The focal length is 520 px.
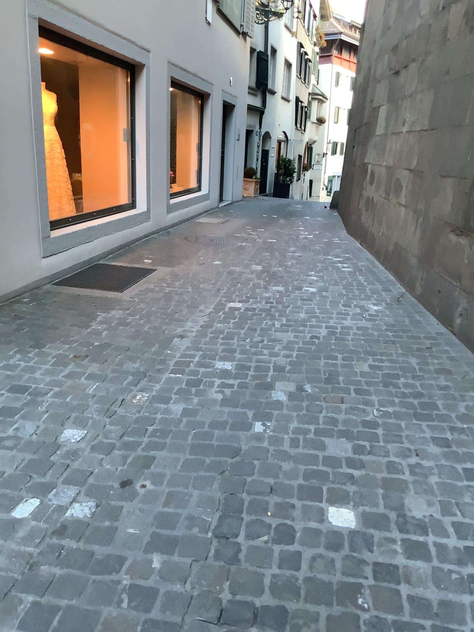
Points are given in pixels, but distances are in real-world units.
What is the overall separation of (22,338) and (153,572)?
2.11 metres

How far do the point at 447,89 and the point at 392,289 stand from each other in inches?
66.3

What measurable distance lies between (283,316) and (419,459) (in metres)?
1.90

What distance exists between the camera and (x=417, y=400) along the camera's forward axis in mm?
2623

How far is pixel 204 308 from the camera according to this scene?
4.05 m

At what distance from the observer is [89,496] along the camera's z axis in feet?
6.24

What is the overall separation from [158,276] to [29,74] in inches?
77.0

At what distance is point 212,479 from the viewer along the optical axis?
2.01 meters

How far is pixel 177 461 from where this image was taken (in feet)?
6.98

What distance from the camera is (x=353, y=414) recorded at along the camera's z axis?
8.15 feet

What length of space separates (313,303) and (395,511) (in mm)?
2497

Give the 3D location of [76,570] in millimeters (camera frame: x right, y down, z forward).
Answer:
(-482, 790, 1587)

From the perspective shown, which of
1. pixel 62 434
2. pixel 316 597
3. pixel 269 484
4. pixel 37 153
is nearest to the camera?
pixel 316 597

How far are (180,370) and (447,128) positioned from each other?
112 inches

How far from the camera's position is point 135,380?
2.83m

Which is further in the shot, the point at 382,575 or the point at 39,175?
the point at 39,175

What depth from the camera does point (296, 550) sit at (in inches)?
65.2

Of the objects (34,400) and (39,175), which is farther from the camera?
(39,175)

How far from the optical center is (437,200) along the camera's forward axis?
13.6ft

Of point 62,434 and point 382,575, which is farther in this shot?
point 62,434

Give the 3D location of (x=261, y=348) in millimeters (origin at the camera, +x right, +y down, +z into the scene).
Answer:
(161, 245, 3293)

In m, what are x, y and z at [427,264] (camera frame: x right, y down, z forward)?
(1.53, -0.36, 4.20)

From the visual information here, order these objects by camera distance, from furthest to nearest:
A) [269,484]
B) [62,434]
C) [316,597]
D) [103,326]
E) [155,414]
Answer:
[103,326]
[155,414]
[62,434]
[269,484]
[316,597]
